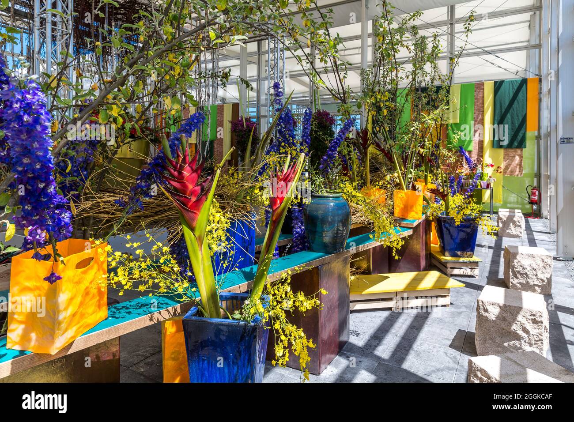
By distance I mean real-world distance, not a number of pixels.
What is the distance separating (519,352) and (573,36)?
3.44 meters

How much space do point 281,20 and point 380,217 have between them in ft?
4.26

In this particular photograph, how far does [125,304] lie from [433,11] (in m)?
11.2

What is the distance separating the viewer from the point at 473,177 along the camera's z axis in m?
4.57

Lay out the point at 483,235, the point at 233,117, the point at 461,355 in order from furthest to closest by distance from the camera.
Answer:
1. the point at 233,117
2. the point at 483,235
3. the point at 461,355

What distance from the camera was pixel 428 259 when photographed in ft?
13.9

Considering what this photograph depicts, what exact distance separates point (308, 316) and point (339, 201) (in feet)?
2.14

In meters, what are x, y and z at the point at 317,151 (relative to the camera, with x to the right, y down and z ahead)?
(0.48, -0.93, 6.07)

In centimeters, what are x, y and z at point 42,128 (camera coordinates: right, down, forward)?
(-53, -18, 84)

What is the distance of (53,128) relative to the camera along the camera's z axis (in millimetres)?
1364

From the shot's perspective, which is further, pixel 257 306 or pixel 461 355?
pixel 461 355

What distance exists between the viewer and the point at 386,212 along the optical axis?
2.78 meters

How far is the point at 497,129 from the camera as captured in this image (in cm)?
907

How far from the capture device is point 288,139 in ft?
7.44

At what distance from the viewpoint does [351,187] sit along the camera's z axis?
238cm

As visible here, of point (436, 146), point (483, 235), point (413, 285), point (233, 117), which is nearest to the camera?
point (413, 285)

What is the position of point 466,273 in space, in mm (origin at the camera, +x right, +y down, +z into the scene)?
(1823, 637, 3961)

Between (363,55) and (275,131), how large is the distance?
448 cm

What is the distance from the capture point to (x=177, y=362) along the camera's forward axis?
1.76 m

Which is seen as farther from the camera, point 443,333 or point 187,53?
point 443,333

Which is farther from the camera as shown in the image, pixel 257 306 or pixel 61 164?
pixel 61 164

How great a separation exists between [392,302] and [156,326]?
1780 millimetres
